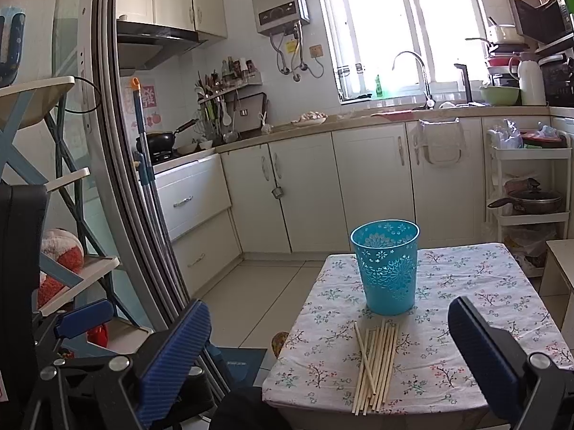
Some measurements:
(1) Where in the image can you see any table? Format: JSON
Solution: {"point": [441, 361]}
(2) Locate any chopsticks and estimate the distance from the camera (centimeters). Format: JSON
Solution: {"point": [377, 365], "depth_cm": 42.0}
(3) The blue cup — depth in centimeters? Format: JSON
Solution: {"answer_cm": 50.1}
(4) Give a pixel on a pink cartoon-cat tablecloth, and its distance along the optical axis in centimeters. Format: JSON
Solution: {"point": null, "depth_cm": null}
